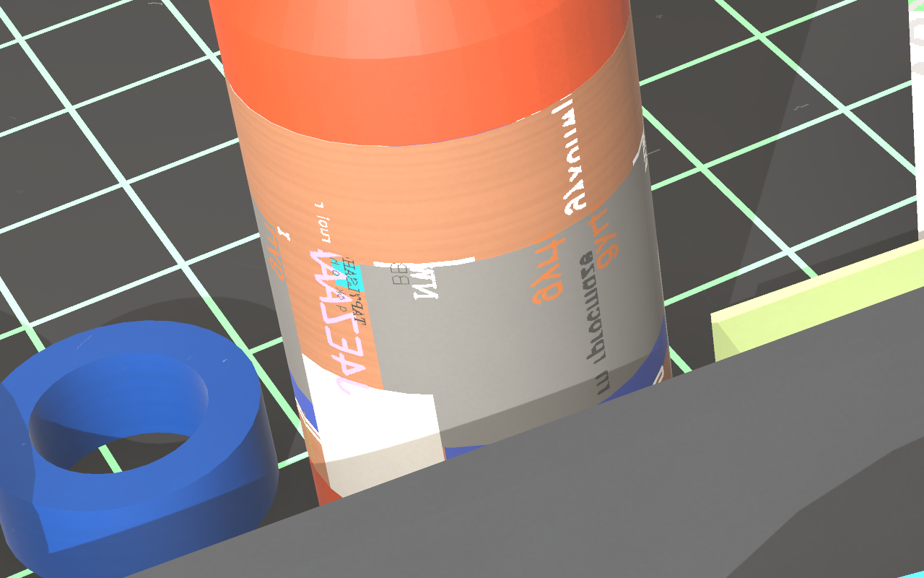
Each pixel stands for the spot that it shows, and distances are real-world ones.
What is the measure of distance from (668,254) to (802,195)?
3.0 cm

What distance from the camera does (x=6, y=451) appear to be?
1.656 feet

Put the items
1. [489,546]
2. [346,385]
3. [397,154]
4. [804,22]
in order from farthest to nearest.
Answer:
[804,22] > [346,385] > [397,154] > [489,546]

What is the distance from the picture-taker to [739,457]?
410mm

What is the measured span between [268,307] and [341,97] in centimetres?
13.6

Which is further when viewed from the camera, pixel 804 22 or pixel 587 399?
pixel 804 22

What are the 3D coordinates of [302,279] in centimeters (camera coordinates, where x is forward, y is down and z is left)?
(45.9, -0.1, 2.5)

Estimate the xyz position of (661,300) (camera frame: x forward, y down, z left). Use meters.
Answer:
(0.484, 0.002, -0.033)

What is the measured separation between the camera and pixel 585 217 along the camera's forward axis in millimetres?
450

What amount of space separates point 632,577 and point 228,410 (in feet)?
0.370

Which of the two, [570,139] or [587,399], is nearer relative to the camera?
[570,139]

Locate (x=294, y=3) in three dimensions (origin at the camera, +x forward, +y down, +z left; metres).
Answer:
(0.425, -0.042, 0.025)

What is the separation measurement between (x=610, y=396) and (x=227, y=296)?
0.377ft

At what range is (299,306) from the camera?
0.465 m

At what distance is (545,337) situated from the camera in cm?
45.7

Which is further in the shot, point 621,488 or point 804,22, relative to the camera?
point 804,22

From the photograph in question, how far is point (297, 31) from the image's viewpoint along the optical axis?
42.5cm

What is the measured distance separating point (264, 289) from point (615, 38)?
14.0 centimetres

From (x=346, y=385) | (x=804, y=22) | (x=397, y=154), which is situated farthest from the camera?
(x=804, y=22)

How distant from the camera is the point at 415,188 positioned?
43.5 centimetres

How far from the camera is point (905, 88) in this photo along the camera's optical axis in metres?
0.587

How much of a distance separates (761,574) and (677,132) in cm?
17.6

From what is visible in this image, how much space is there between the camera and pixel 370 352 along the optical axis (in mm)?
459
